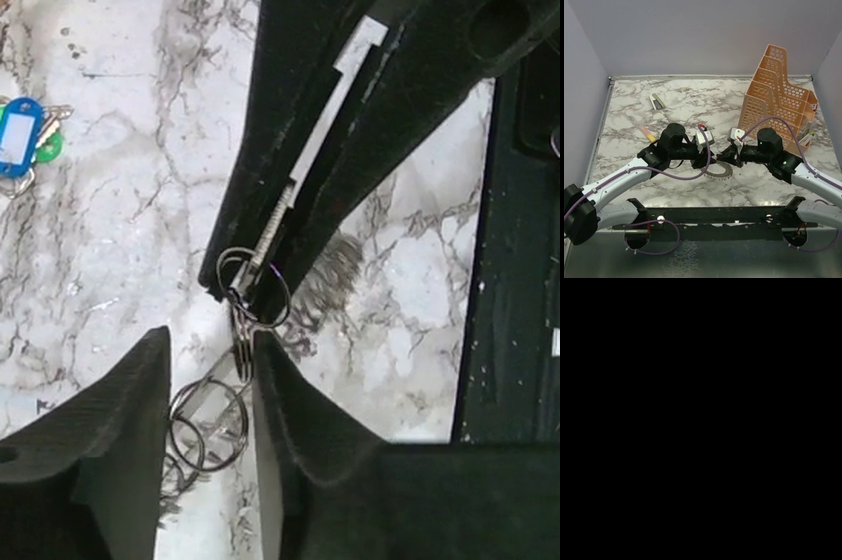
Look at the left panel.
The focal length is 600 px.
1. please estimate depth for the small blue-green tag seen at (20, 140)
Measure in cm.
about 32.2 centimetres
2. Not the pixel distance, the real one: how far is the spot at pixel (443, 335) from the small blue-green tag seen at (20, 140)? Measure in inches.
about 10.2 inches
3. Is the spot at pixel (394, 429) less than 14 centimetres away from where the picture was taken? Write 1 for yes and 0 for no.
0
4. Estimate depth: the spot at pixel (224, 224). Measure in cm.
about 12.3 centimetres
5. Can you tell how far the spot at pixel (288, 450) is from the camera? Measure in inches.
about 3.0 inches
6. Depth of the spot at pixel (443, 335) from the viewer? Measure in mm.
about 343 millimetres
